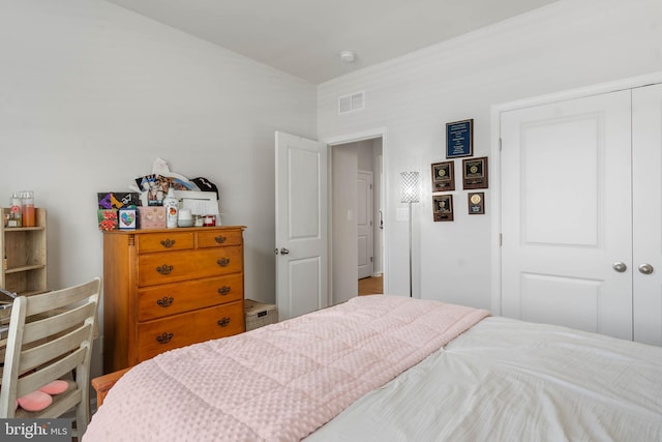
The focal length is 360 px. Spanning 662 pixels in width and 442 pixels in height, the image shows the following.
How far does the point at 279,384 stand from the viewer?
1034mm

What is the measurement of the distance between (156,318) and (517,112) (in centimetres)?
297

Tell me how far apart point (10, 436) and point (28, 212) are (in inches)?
47.1

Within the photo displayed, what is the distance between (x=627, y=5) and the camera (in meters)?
2.31

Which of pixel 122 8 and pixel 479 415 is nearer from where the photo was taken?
pixel 479 415

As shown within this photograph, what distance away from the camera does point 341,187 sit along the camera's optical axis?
4473 millimetres

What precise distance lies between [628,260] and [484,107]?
4.89 ft

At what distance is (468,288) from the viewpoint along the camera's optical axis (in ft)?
9.89

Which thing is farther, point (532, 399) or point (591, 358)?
point (591, 358)

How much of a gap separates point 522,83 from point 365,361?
254 centimetres

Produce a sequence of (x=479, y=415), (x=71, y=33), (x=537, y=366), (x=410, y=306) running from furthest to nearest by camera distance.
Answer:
(x=71, y=33), (x=410, y=306), (x=537, y=366), (x=479, y=415)

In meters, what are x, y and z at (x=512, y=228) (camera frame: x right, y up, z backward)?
(1.42, -0.06, -2.78)

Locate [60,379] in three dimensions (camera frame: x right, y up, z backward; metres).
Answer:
(-1.50, -0.88, -1.98)

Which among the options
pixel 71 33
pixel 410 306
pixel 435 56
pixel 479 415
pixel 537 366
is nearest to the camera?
pixel 479 415

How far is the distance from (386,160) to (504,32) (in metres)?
1.40

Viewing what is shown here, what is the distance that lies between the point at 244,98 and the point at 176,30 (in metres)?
0.78

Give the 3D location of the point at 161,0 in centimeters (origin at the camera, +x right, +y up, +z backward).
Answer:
(-119, 155, -250)

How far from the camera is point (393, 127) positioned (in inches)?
137

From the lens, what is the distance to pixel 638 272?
2285 millimetres

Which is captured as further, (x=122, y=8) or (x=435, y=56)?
(x=435, y=56)

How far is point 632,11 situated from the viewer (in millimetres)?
2295

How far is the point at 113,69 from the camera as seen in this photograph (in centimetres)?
255

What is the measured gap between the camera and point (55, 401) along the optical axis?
164 cm
